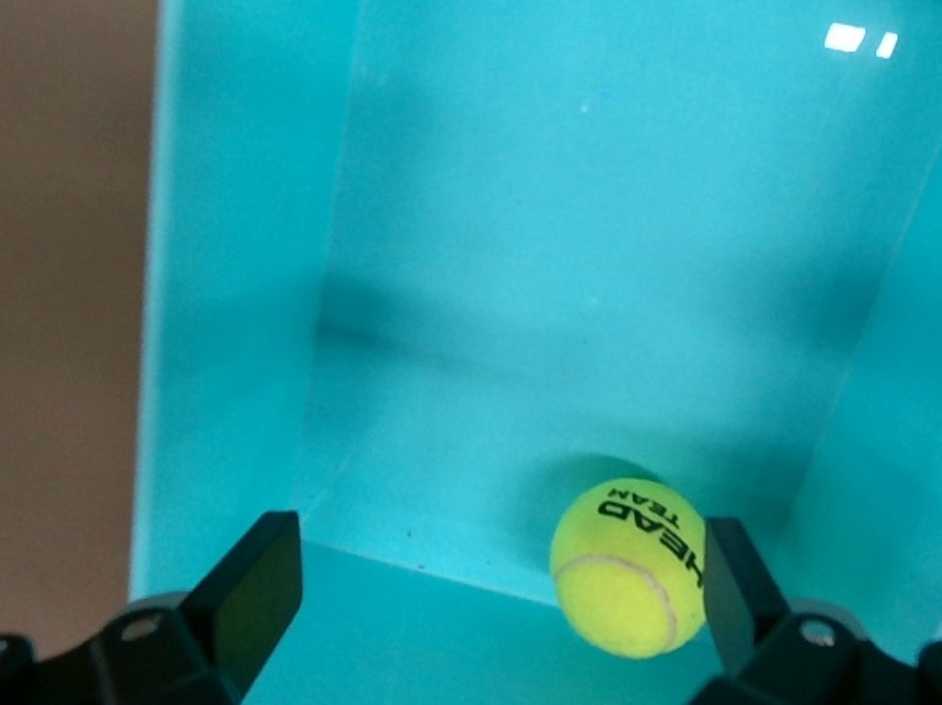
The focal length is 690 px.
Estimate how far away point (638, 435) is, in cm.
28.9
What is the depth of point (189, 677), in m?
0.094
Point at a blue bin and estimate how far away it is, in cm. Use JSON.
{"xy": [694, 171], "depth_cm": 25.6}
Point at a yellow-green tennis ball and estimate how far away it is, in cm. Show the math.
Position in the image: (626, 554)
Edge pixels: (628, 480), (628, 656)
Span in pixels = 656 - 480 = 176 px
True span ~ 6.2 cm
Distance from the camera = focal length * true span / span in pixels = 690 * 6.2 / 176 = 24.3 cm
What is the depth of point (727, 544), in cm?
13.2
